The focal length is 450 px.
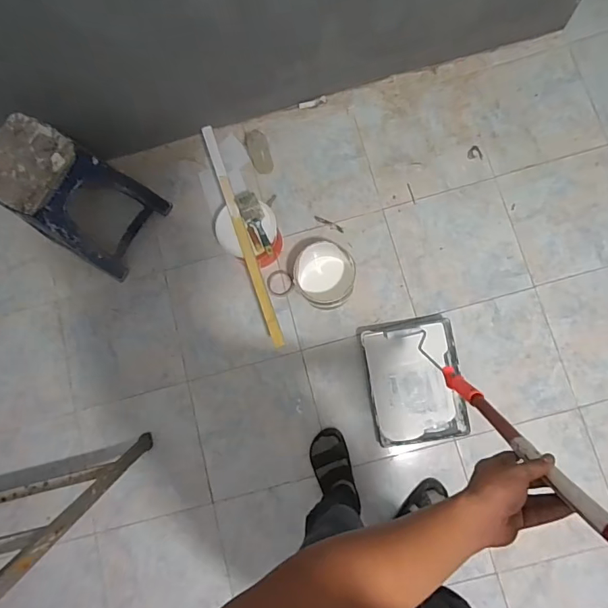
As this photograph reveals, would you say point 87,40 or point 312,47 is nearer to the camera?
point 87,40

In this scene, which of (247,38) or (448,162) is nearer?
(247,38)

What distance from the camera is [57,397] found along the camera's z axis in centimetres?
143.3

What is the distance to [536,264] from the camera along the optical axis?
1.423m

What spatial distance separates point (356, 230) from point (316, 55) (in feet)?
1.814

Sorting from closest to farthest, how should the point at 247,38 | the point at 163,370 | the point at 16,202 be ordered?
1. the point at 16,202
2. the point at 247,38
3. the point at 163,370

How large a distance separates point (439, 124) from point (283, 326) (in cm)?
87.3

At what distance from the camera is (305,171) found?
152.7 centimetres

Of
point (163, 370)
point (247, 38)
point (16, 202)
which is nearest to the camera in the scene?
point (16, 202)

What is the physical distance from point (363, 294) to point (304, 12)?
33.53 inches

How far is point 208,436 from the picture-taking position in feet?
4.589

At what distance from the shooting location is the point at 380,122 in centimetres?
153.1

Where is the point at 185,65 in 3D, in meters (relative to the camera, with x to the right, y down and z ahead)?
(-0.338, -0.677, 1.266)

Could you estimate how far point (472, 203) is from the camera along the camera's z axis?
1.469 meters

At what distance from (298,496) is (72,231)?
101.3cm

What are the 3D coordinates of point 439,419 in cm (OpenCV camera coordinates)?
(40.5, 34.5, 132.9)

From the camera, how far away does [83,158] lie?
1.160 m

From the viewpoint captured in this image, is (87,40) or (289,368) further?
(289,368)

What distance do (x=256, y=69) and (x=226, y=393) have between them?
1010 millimetres

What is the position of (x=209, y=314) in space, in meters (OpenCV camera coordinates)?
(-0.314, 0.034, 1.485)

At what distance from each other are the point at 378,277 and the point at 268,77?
28.10 inches

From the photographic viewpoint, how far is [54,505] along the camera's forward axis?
139.7 cm

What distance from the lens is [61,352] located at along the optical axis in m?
1.478
